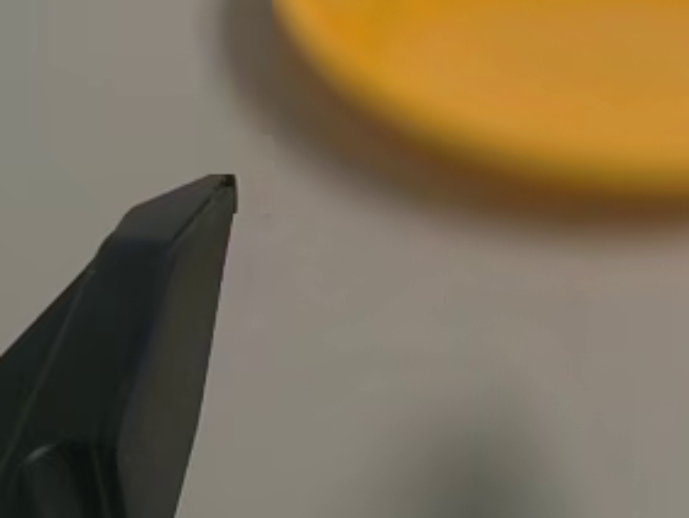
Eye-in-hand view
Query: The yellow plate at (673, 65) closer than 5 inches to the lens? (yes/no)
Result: no
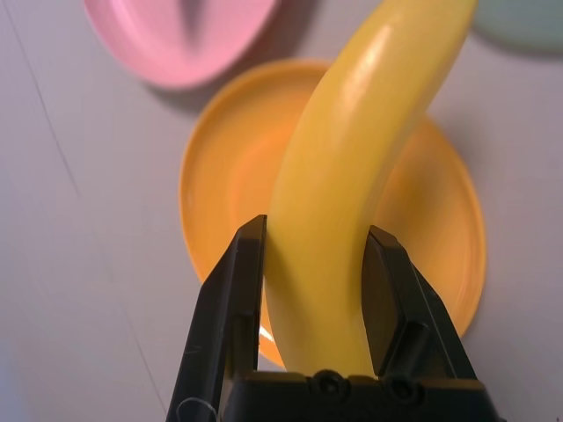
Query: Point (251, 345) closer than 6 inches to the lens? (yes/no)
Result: yes
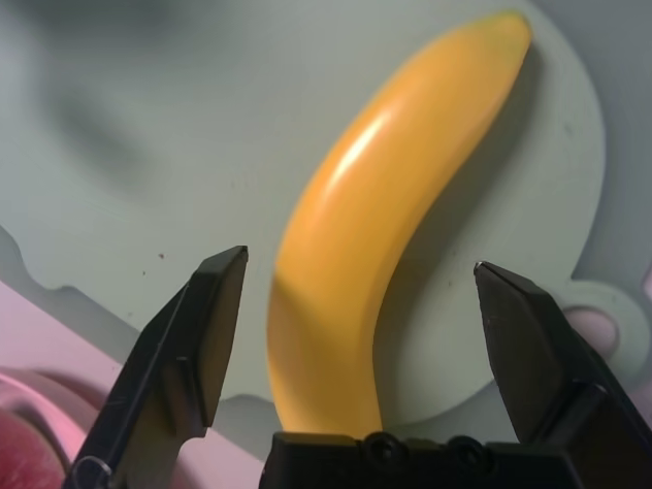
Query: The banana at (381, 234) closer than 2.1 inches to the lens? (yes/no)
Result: no
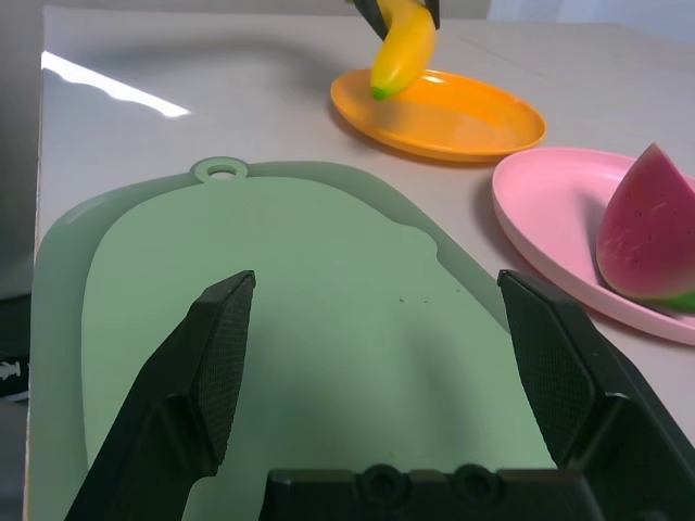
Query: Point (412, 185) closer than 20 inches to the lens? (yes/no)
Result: yes
